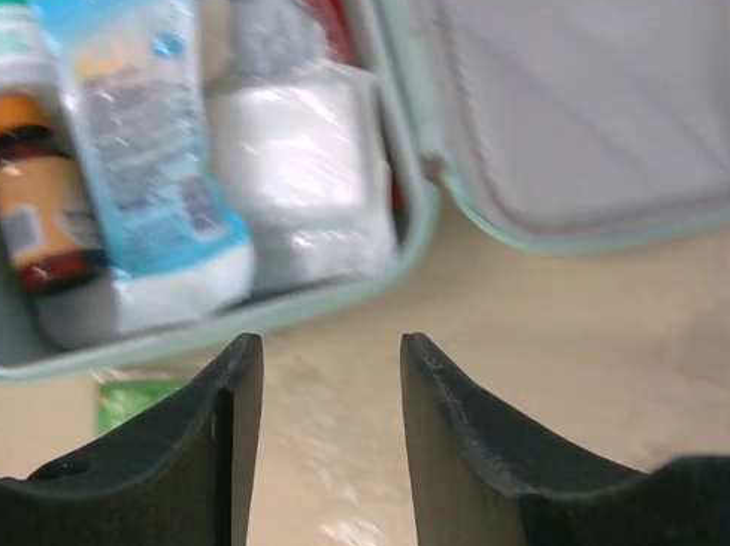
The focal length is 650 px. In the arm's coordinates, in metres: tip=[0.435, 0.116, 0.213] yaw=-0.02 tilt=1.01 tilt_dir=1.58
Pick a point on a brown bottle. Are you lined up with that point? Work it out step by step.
Brown bottle: pixel (38, 190)
Spot straight below the gripper: (356, 349)
Offset right in the picture ≈ -0.152 m
Offset up in the picture ≈ 0.077 m
Picture right, in the arm's axes = (cos(yaw), sin(yaw)) = (cos(-0.02), sin(-0.02)) = (1.000, -0.020)
Picture up, in the arm's axes = (-sin(yaw), cos(yaw)) = (0.020, 1.000)
Move = offset right × picture right + offset up × picture up = -0.152 × (1.000, -0.020) + 0.077 × (0.020, 1.000) = (-0.150, 0.080) m
New position = tip + move = (0.435, 0.116) + (-0.150, 0.080) = (0.285, 0.196) m
Length of the move = √((-0.150)² + 0.080²) = 0.170 m
Lined up (within 0.02 m)? 0.170 ≥ 0.02, so no
